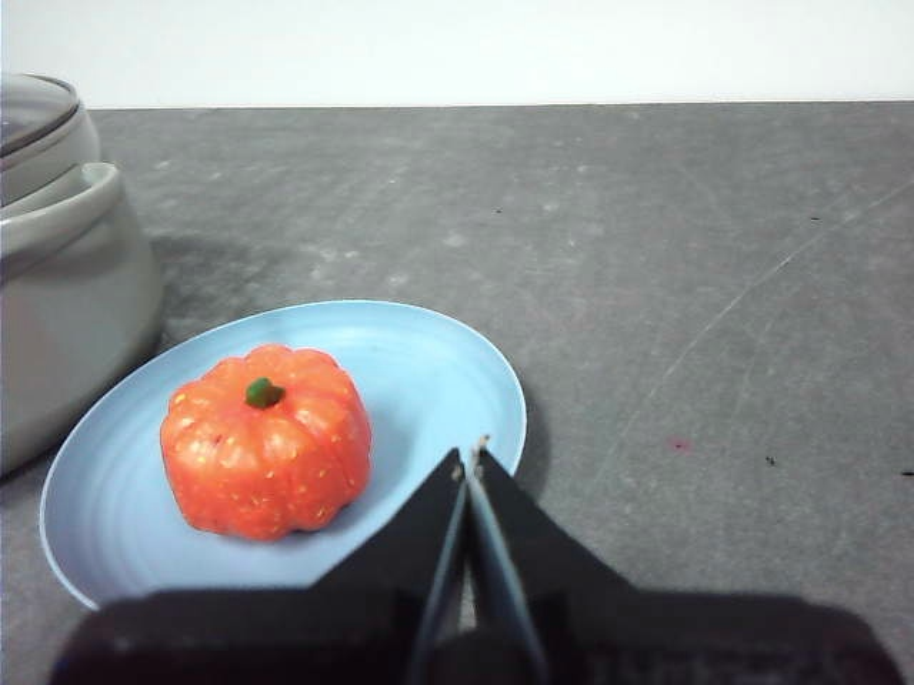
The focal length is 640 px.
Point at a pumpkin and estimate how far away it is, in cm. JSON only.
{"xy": [264, 435], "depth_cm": 23.2}
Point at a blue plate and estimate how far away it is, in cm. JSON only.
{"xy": [436, 386], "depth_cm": 32.6}
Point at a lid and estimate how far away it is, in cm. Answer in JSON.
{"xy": [36, 103], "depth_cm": 35.6}
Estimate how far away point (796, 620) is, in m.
0.06
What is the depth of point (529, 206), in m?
0.51
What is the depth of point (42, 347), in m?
0.28
